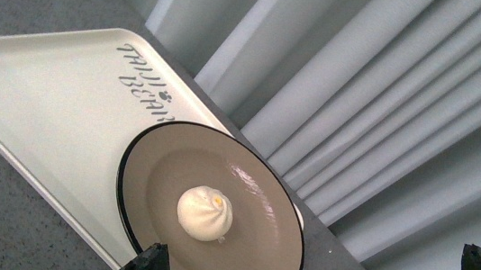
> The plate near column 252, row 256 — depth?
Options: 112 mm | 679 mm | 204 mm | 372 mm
372 mm
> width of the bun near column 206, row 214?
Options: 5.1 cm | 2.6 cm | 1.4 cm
5.1 cm
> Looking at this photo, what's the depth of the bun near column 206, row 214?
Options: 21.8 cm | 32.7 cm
32.7 cm
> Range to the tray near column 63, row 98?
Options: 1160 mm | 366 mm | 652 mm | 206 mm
366 mm
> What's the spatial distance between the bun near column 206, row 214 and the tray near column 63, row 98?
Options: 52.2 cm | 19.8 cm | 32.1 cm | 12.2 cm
19.8 cm
